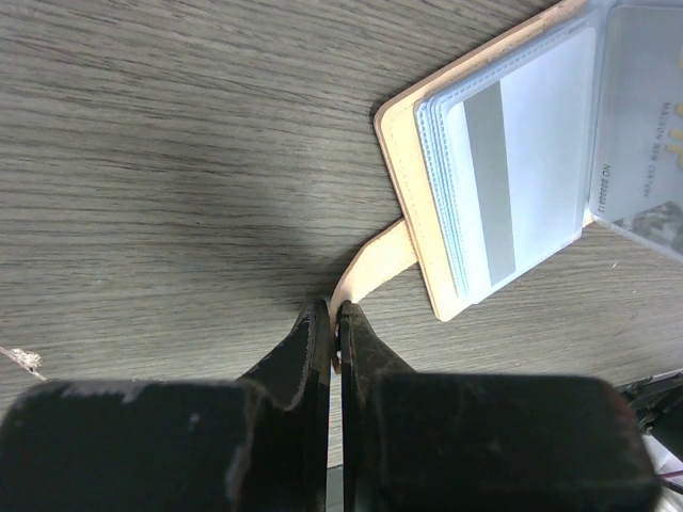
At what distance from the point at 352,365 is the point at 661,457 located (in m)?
0.487

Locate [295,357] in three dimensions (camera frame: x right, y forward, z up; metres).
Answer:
(-0.010, 0.091, -0.022)

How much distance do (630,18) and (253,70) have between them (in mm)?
115

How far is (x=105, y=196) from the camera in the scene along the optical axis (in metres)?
0.101

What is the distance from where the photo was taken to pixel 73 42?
0.082 m

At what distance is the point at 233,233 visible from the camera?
12.1cm

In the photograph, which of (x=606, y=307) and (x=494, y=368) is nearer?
(x=494, y=368)

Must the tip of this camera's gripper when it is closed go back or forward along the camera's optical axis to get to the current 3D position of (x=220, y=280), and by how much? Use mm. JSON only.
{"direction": "back", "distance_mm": 21}

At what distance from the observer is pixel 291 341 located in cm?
10.2

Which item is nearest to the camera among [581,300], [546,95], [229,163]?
[229,163]

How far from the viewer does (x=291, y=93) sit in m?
0.106

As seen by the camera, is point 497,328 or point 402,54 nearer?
point 402,54

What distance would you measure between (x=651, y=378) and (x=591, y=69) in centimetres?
38.0

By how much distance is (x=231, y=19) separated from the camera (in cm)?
9.2

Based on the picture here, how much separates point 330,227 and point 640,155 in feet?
0.348

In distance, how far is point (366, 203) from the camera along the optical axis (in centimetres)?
13.6

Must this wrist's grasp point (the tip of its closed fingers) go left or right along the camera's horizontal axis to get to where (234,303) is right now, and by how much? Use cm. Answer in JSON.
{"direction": "left", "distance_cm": 3.2}

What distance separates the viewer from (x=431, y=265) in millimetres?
157

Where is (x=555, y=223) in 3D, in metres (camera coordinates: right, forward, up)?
(0.086, 0.168, 0.014)

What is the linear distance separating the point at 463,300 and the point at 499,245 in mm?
28

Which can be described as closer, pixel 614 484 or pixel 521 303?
pixel 614 484

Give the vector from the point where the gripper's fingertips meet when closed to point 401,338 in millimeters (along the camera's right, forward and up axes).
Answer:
(29, 35, -17)

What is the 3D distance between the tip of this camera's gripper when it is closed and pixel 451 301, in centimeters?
5.5

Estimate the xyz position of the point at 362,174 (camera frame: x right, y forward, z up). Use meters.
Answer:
(0.006, 0.129, 0.026)

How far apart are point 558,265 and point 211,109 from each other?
17.9cm

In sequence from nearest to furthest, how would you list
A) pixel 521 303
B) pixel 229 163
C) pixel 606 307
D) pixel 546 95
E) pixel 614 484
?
pixel 614 484 < pixel 229 163 < pixel 546 95 < pixel 521 303 < pixel 606 307

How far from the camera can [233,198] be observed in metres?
0.115
